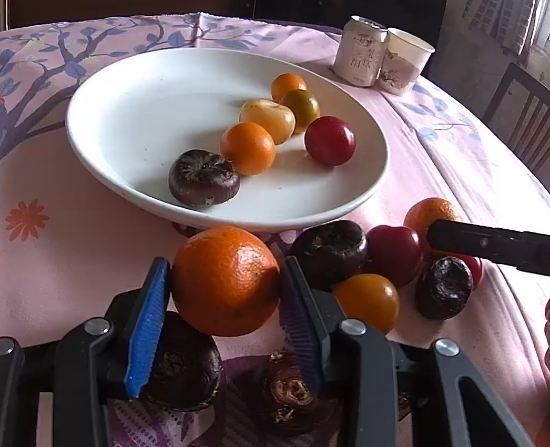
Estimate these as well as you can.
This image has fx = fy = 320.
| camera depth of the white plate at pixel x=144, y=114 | 249 mm. |
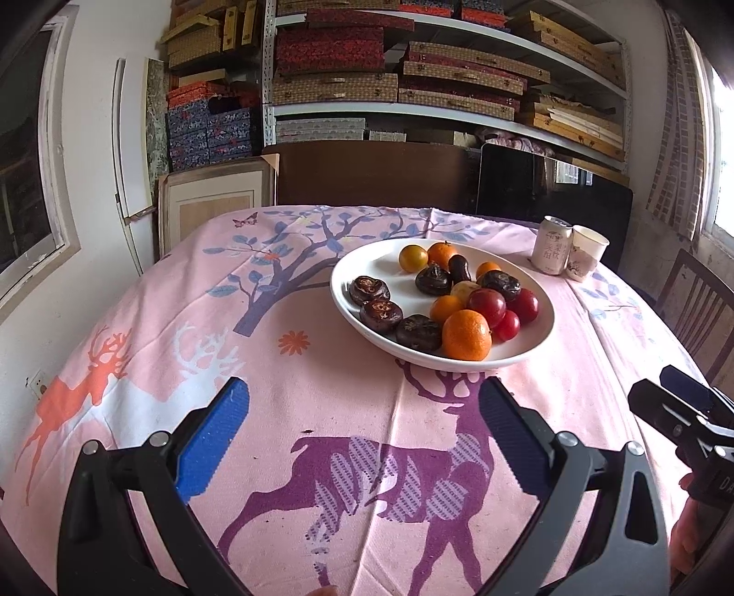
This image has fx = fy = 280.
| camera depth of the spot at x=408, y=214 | 577 mm. |
